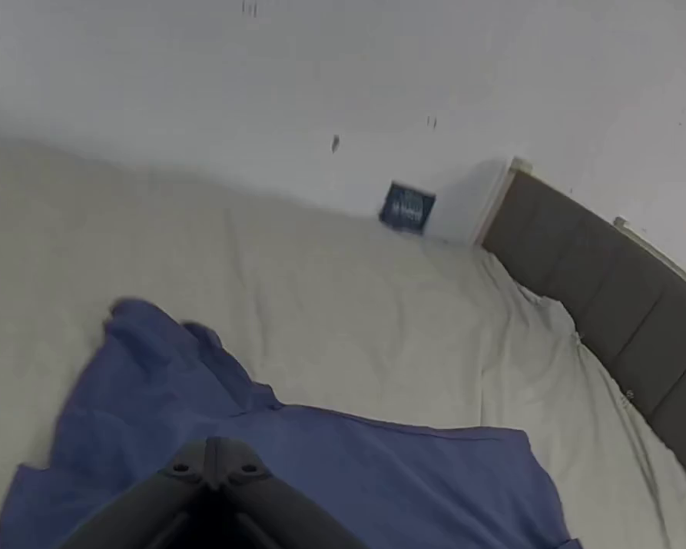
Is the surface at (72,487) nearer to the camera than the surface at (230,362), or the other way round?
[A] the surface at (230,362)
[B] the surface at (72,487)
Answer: B
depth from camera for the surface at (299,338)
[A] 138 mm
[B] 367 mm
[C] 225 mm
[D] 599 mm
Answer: D
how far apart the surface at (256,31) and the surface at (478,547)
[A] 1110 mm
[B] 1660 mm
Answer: A
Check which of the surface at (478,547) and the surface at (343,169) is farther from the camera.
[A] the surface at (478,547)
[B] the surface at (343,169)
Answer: B
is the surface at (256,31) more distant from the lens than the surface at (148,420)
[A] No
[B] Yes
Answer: B
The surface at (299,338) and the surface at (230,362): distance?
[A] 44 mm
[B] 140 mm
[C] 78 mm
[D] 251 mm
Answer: B
